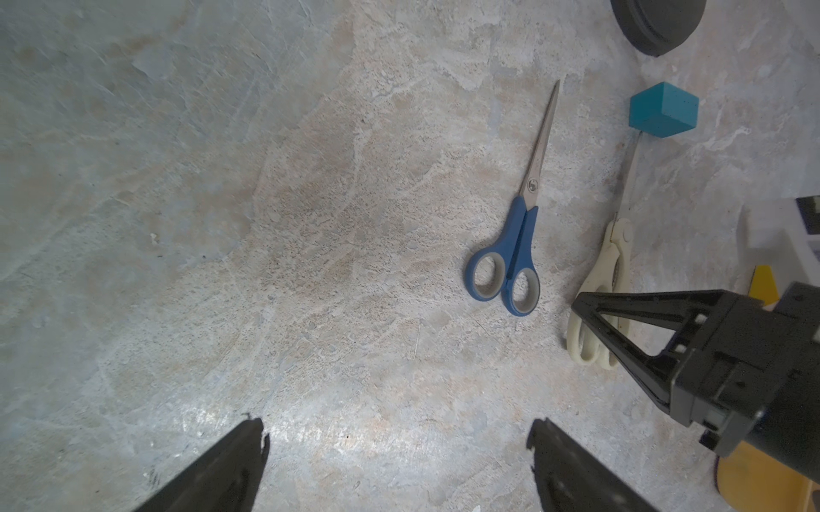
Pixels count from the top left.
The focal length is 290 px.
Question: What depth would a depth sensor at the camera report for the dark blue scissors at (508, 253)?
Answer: Looks like 20.5 cm.

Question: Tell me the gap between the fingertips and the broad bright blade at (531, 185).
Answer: About 18.7 cm from the broad bright blade at (531, 185).

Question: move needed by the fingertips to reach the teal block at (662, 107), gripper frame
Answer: I'd say 21.2 cm to the right, 9.2 cm up and 19.9 cm forward.

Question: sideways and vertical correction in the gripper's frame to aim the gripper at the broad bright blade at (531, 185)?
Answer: To line the gripper up with the broad bright blade at (531, 185) in its own frame, it should move 9.8 cm to the right and 4.3 cm up.

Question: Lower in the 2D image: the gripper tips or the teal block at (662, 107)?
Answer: In the 2D image, the gripper tips appear lower than the teal block at (662, 107).

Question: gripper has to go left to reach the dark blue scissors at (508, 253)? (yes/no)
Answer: No.

